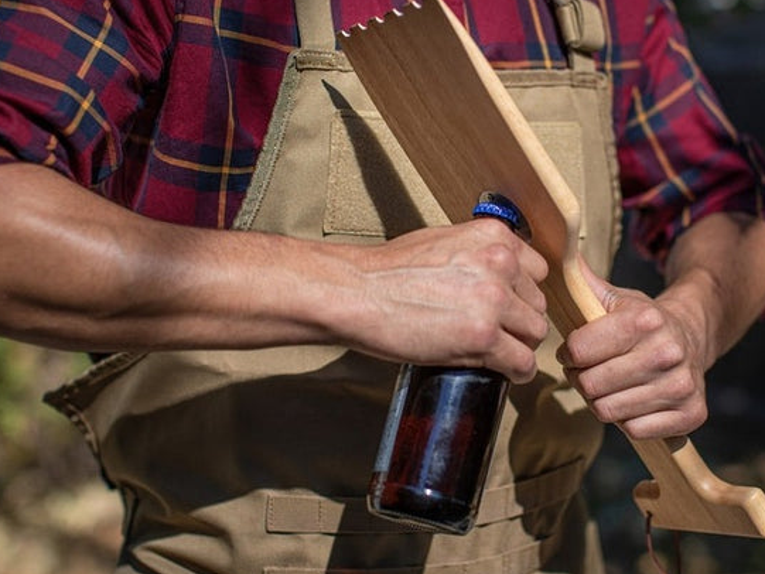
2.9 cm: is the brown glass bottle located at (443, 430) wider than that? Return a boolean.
true
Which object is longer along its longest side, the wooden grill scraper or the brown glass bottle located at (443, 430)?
the wooden grill scraper
